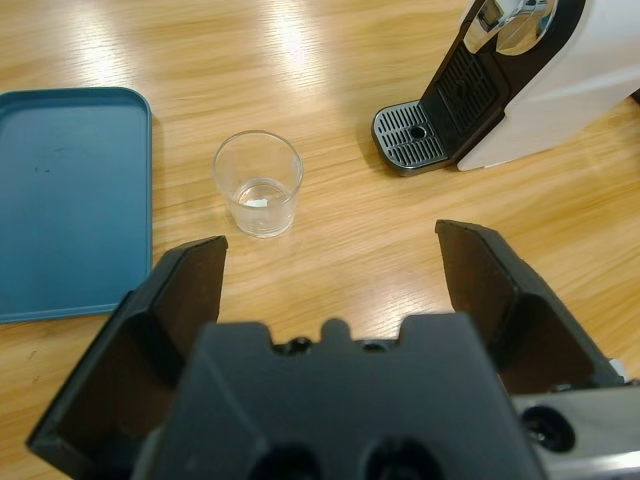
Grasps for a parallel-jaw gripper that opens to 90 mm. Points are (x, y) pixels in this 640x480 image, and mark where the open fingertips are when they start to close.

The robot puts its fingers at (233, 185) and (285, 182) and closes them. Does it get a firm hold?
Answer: No

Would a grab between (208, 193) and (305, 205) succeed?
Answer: Yes

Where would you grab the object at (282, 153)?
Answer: [[207, 181], [308, 179]]

